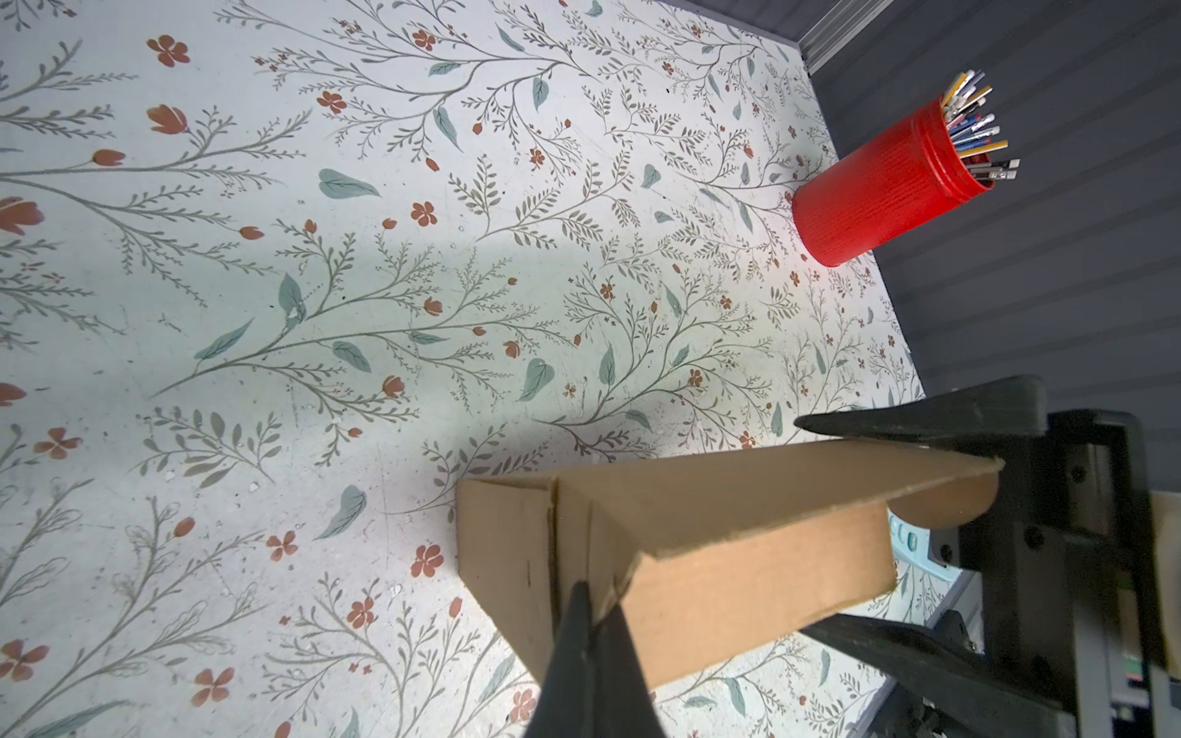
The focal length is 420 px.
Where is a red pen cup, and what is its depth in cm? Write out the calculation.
Pixel: (904, 178)
Edge pixels: (857, 149), (908, 230)
Apparent size = sqrt((908 - 857)^2 + (230 - 149)^2) = 96 px
Physical size ≈ 9.7 cm
Distance = focal length * physical size / apparent size = 420 * 9.7 / 96 = 42.4 cm
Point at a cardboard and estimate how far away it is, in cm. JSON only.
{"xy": [719, 536], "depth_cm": 7.9}
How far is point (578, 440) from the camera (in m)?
0.293
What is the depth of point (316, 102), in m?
0.255
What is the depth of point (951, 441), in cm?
17.3
